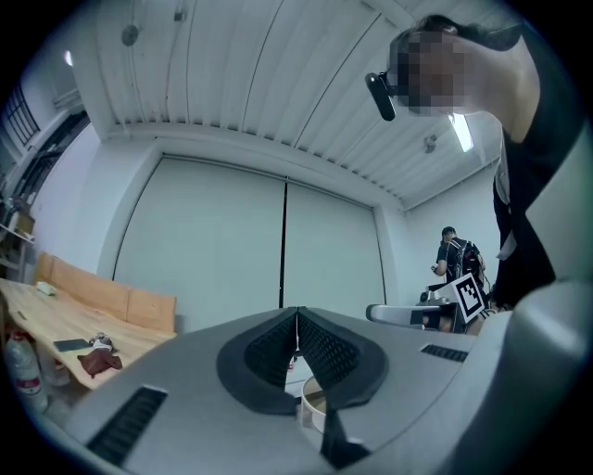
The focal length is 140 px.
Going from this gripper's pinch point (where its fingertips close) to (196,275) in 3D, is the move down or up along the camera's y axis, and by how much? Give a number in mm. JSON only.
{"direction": "down", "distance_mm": 278}

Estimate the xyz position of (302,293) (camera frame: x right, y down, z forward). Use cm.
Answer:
(8.3, 57.7, 140.1)

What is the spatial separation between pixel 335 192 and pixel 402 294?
1.866 meters

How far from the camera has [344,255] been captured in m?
1.775

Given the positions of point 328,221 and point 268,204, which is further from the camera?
point 328,221

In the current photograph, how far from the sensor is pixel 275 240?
149.7cm

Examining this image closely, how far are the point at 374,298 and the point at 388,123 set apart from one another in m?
2.306

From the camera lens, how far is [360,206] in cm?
229.1

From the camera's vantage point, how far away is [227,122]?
1.319m

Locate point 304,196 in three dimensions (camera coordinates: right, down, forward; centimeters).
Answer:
(13.3, -57.4, 185.9)

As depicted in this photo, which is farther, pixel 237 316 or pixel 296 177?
pixel 296 177

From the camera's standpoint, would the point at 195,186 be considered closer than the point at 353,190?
Yes

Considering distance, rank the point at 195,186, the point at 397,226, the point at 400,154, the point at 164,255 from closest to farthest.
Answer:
the point at 164,255 → the point at 195,186 → the point at 400,154 → the point at 397,226

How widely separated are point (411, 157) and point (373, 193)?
84.8 centimetres

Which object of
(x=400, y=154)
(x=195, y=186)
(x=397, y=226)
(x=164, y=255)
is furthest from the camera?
(x=397, y=226)

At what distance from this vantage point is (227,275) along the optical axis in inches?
47.25

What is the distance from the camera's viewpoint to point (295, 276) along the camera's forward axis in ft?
4.707

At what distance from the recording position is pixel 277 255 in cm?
144.9

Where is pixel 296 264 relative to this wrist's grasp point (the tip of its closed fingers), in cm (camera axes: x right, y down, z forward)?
(0.8, 23.2, 137.5)

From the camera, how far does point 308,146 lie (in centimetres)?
167.6

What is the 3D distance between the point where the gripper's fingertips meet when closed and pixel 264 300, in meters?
1.292

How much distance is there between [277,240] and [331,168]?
131.6 centimetres

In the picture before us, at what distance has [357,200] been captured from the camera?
223.1 centimetres

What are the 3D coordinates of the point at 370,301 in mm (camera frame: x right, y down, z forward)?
(1037, 875, 1692)

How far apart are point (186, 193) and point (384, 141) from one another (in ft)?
8.294

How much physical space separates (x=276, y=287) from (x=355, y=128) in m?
2.043

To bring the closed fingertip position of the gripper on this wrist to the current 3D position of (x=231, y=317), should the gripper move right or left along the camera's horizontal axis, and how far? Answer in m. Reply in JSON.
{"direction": "left", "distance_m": 0.570}
